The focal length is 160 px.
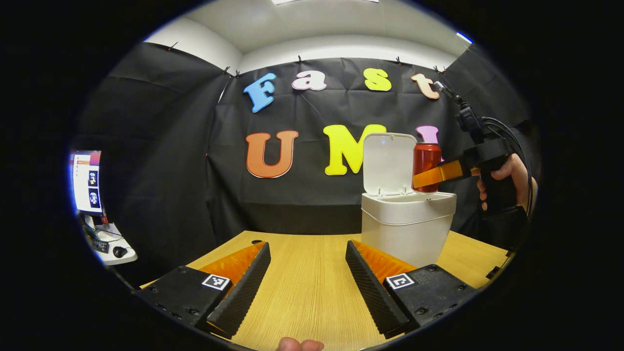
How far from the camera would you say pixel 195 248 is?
58.8 cm

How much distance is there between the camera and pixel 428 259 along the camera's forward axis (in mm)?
217

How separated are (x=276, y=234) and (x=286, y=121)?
69.1cm

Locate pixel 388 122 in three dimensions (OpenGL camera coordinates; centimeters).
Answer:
(42.3, 33.6, -75.8)

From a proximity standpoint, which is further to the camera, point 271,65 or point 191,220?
point 271,65

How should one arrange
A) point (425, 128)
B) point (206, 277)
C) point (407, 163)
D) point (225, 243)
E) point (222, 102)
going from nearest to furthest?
1. point (206, 277)
2. point (407, 163)
3. point (225, 243)
4. point (425, 128)
5. point (222, 102)

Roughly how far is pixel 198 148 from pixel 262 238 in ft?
2.12

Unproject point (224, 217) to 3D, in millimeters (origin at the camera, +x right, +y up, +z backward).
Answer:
(-499, -266, -768)

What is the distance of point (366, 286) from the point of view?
78mm

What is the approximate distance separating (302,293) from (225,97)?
1214mm

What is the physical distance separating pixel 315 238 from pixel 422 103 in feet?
3.56

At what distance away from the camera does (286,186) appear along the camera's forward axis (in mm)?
775

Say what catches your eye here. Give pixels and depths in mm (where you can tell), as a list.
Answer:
- monitor (86, 181)
- desk (303, 293): 291 mm
- white garbage bin (406, 229): 218 mm
- red pop can (427, 160)

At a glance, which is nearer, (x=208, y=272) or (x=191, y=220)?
(x=208, y=272)

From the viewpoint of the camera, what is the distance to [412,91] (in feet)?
2.36

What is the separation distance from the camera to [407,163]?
402 millimetres

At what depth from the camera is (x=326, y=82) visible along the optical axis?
81.0 centimetres

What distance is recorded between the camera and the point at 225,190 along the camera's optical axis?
0.78 metres
